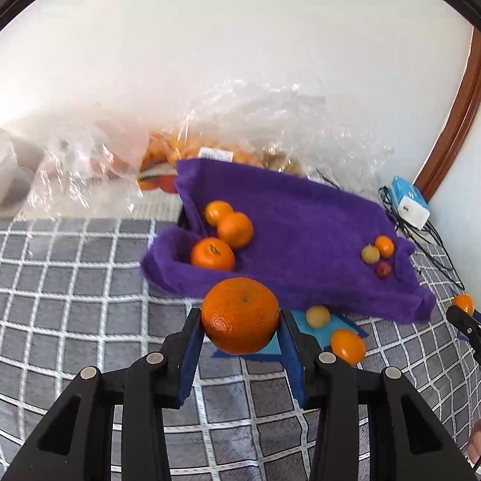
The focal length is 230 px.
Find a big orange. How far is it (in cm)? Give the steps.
Location: (240, 309)
Opposite edges: (201, 316), (278, 316)
Apparent size = 278 - 201 = 77 px
Physical size ≈ 3.7 cm
Depth = focal length · physical size / apparent size = 230 · 3.7 / 77 = 11.1 cm
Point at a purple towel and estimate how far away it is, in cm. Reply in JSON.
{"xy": [312, 231], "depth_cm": 30.7}
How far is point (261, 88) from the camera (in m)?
0.286
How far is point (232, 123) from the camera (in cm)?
34.8
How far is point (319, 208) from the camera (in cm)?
34.9
